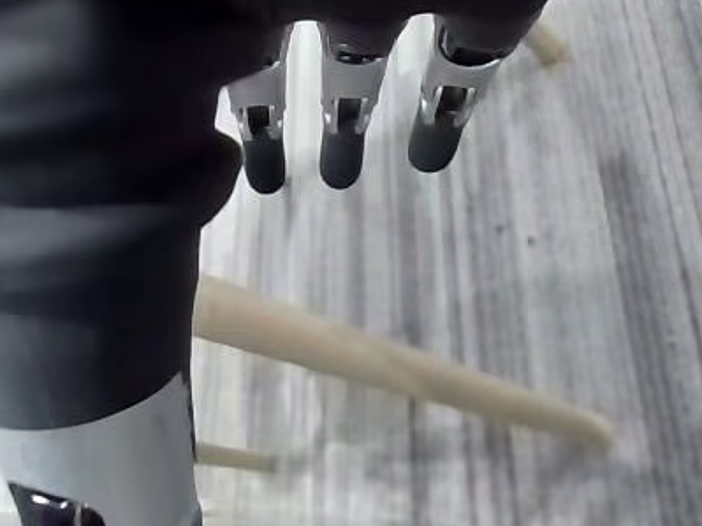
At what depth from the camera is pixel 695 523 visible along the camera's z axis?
361 millimetres

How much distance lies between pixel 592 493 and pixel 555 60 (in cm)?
38.2

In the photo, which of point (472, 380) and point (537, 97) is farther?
point (537, 97)

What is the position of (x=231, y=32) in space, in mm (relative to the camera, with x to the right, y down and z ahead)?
(-11, -21, 50)

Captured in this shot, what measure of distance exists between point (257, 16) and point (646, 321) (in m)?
0.434

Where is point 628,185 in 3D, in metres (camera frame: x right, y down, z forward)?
(0.217, -0.060, 0.458)

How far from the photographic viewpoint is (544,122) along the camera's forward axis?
0.530 meters

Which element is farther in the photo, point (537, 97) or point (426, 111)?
point (537, 97)

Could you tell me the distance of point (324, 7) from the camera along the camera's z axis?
0.210 feet

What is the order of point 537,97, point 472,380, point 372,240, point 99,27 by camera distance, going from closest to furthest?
point 99,27 < point 472,380 < point 537,97 < point 372,240

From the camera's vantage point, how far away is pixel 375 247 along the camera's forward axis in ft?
2.178

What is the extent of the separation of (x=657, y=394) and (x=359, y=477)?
313 mm

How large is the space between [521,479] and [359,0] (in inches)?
18.21

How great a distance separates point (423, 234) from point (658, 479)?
0.318 meters

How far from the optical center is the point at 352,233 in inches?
27.81

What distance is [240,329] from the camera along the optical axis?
0.719 ft

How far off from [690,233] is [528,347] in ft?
0.472

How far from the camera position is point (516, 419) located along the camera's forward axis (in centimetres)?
34.3

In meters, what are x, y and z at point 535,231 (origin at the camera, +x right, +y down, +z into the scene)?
(0.163, -0.027, 0.505)

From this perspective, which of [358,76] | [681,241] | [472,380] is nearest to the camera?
[358,76]

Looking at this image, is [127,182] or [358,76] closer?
[127,182]

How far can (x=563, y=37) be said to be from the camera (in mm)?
540

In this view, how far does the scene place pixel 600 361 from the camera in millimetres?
433
